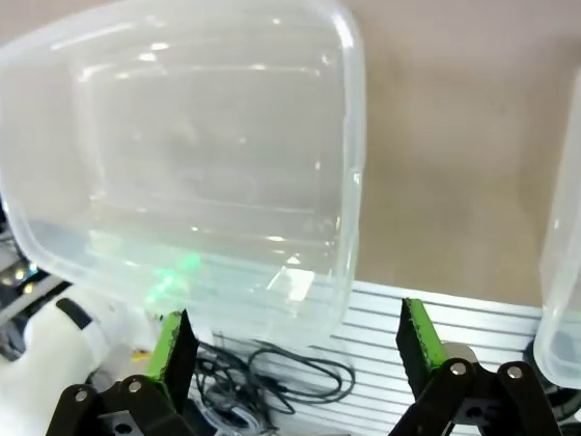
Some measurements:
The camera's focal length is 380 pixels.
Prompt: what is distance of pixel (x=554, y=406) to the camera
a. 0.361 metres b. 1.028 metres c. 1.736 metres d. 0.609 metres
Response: a.

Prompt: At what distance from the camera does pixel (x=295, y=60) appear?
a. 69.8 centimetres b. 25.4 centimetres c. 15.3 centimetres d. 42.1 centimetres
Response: b.

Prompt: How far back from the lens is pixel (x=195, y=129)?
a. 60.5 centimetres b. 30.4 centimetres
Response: b.

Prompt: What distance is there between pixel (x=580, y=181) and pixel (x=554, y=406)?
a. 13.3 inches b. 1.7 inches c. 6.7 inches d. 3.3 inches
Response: a.

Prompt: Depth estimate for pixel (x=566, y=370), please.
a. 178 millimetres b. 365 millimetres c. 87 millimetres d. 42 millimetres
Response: a.

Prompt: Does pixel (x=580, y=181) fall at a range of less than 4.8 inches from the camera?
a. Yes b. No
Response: b.

